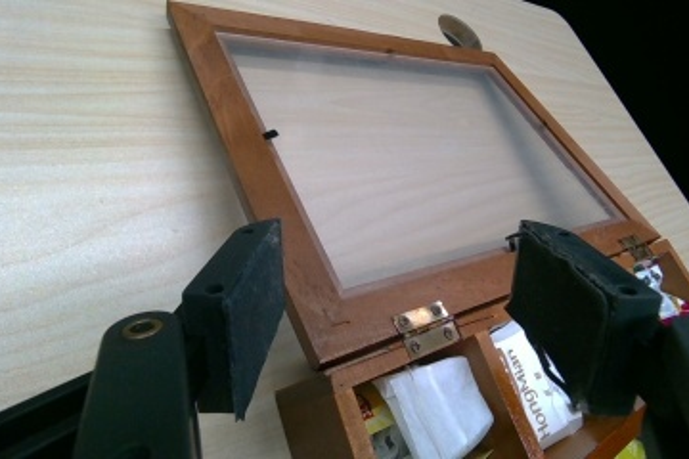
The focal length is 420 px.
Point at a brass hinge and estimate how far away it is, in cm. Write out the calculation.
Position in the image: (425, 326)
Opposite edges: (418, 308), (435, 348)
Span in pixels = √((435 - 418)² + (348 - 308)²) = 43 px
Actual span ≈ 1.5 cm
Depth = focal length · actual span / span in pixels = 420 · 1.5 / 43 = 14.7 cm
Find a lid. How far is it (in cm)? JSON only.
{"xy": [397, 148], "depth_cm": 26.0}
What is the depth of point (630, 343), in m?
0.069
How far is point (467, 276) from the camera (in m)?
0.172
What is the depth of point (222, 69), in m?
0.188
